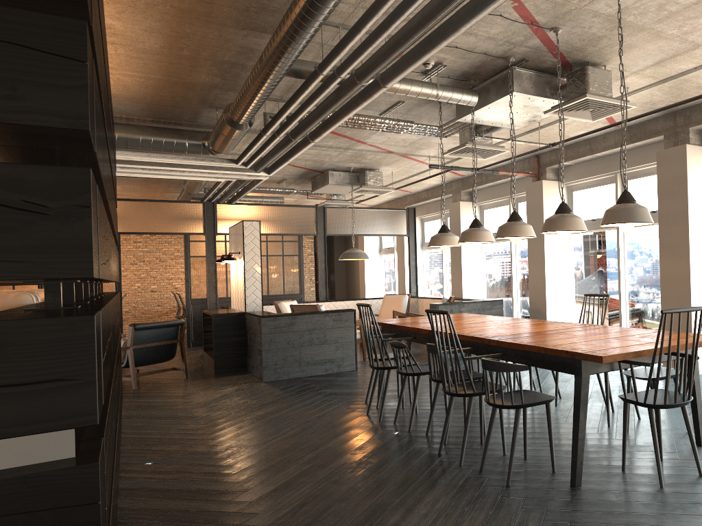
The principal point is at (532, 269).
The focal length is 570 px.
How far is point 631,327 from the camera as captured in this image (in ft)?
26.6

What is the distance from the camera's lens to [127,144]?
20.2 ft

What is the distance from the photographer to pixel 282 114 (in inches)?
198

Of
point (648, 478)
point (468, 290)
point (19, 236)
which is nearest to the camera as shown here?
point (19, 236)

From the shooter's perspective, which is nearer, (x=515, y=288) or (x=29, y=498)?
(x=29, y=498)

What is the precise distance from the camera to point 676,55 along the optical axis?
494 cm

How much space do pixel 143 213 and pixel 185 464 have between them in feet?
25.0

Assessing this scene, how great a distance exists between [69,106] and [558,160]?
748 centimetres

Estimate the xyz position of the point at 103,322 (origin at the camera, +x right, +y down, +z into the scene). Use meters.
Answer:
(-1.40, 0.18, 1.86)

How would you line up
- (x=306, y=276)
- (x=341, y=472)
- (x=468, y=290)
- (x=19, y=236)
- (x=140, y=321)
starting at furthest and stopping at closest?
(x=306, y=276)
(x=140, y=321)
(x=468, y=290)
(x=341, y=472)
(x=19, y=236)

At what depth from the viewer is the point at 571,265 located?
9.17 metres

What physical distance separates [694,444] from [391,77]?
128 inches

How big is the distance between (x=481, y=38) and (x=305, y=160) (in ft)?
17.8

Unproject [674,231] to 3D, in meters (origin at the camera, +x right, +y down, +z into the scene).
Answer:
(1.68, -0.44, 6.74)

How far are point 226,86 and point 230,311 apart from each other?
13.3ft

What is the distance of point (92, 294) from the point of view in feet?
12.8

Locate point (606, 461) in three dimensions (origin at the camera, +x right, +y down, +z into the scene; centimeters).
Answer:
(49, 127, 375)

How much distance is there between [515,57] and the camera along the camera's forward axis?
192 inches

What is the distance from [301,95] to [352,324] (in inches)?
152

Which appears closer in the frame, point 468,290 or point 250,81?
point 250,81

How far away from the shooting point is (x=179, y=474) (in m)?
3.79

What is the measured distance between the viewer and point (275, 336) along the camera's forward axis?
714cm

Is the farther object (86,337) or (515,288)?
(515,288)
